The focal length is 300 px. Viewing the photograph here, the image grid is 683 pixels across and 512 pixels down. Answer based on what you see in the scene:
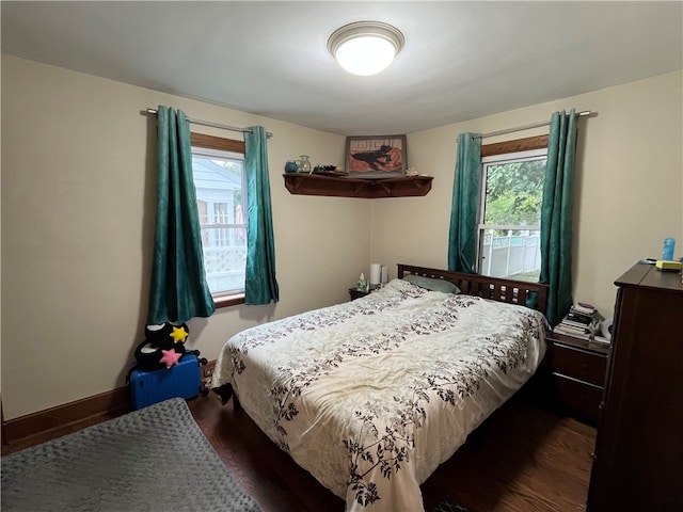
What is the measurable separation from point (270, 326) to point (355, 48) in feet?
6.09

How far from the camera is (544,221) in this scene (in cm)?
254

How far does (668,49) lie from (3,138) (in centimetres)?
400

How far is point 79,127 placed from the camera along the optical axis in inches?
82.6

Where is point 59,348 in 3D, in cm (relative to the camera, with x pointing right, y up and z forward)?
(-198, -65, 214)

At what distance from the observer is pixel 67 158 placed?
2068 millimetres

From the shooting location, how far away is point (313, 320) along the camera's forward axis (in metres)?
2.40

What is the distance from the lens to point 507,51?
1.79m

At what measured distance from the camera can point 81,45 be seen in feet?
5.70

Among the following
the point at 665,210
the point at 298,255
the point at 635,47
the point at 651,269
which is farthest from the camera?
the point at 298,255

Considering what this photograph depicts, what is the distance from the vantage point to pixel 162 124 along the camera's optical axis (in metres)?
2.29

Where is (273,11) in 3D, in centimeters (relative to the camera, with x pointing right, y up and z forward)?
(-32, 116, 144)

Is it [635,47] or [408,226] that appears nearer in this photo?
[635,47]

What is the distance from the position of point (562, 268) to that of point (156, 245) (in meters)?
3.22

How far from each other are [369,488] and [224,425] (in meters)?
1.45

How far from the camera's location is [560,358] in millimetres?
2234

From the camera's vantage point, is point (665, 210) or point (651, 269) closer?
point (651, 269)

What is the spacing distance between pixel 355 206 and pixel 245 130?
1.59 metres

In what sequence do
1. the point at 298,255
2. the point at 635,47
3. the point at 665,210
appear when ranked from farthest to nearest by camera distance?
the point at 298,255 → the point at 665,210 → the point at 635,47

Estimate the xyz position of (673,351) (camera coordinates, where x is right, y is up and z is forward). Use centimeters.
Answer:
(114, -33, 105)

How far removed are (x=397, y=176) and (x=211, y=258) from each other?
2182 mm

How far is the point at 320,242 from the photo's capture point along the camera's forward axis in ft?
11.7

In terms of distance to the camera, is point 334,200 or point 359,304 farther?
point 334,200
